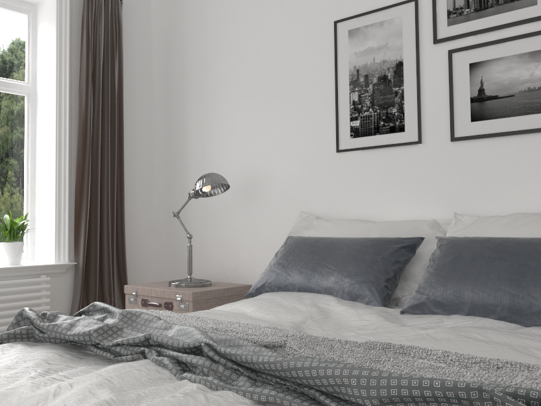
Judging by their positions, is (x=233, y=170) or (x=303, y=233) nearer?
(x=303, y=233)

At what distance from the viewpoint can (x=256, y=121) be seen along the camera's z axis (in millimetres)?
3936

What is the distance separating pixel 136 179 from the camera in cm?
454

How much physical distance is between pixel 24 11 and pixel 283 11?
6.45ft

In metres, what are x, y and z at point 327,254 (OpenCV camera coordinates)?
(0.28, 0.25, 2.84)

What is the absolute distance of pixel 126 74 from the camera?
4.50 meters

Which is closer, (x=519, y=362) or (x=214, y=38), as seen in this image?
(x=519, y=362)

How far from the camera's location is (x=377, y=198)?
10.9 ft

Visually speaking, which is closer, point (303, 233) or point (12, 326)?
point (12, 326)

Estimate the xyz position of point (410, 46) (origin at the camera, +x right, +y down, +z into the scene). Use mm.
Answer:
(778, -869, 3204)

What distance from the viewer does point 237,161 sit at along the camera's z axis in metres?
4.04

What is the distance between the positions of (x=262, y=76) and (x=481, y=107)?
1.53 m

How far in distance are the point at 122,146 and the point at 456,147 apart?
2.46 m

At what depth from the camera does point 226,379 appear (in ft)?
4.88

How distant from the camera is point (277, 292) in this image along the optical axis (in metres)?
2.86

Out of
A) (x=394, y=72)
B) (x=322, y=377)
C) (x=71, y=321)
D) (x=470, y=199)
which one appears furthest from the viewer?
(x=394, y=72)

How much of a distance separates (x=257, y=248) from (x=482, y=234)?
5.42 ft

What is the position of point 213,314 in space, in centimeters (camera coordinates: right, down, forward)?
(-24, 47, 243)

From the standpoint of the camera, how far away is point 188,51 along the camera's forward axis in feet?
14.4

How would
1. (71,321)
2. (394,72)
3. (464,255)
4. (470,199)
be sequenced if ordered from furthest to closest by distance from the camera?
(394,72) → (470,199) → (464,255) → (71,321)

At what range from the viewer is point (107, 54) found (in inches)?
167

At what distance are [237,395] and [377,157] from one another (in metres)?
2.20

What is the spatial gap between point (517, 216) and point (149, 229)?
2908mm
